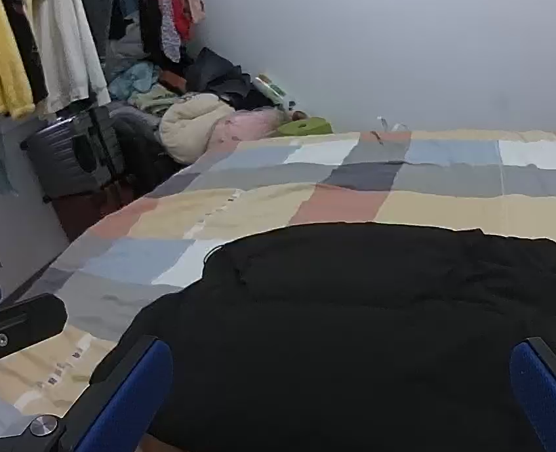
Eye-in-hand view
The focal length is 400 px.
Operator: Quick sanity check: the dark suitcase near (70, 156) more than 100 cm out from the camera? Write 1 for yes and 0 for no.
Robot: 1
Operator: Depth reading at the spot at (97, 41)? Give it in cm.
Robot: 147.0 cm
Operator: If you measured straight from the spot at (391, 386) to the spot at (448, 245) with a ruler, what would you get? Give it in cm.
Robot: 20.1 cm
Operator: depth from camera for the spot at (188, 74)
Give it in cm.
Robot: 223.1 cm
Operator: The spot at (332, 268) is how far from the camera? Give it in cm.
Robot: 43.3 cm
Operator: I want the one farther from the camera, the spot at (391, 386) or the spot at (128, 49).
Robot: the spot at (128, 49)
